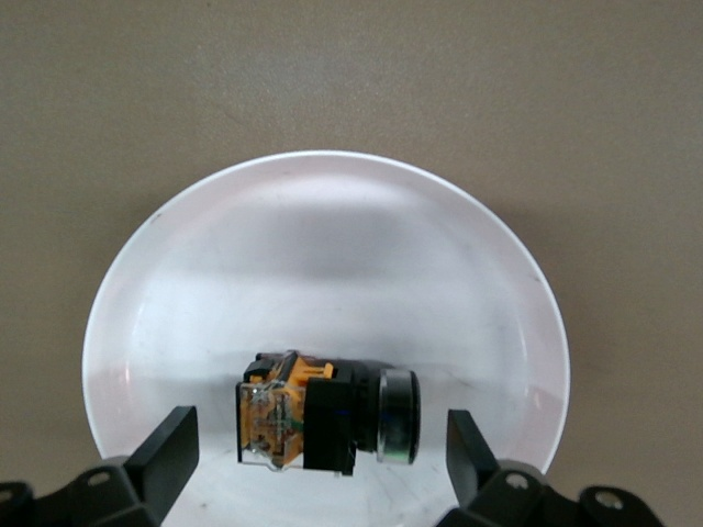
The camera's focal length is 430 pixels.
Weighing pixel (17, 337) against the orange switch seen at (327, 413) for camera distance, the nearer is the orange switch seen at (327, 413).
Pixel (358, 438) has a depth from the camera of 0.16 m.
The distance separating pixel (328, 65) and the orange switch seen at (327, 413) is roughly 0.13 m.
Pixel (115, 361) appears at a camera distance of 0.17 m.
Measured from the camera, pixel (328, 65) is 0.15 m away.
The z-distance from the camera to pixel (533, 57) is 0.15 m.
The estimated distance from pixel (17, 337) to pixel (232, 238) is 0.10 m.
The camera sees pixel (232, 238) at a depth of 0.16 m.
